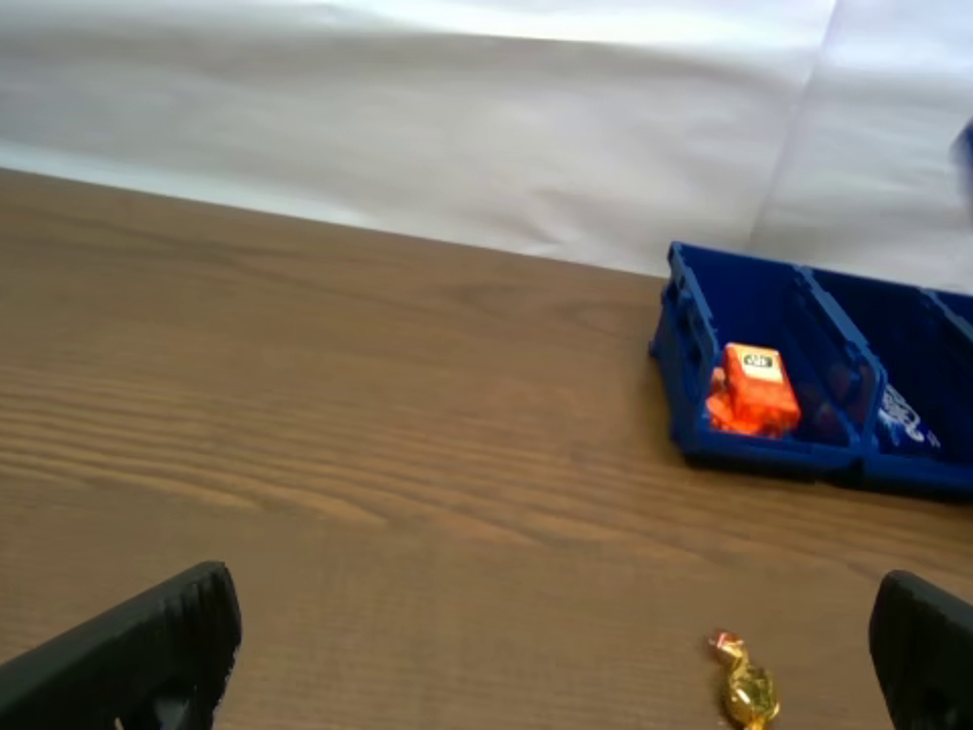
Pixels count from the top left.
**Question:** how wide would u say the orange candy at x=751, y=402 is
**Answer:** I'd estimate 5.0 centimeters.

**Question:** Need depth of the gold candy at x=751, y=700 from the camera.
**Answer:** Roughly 25.9 centimeters.

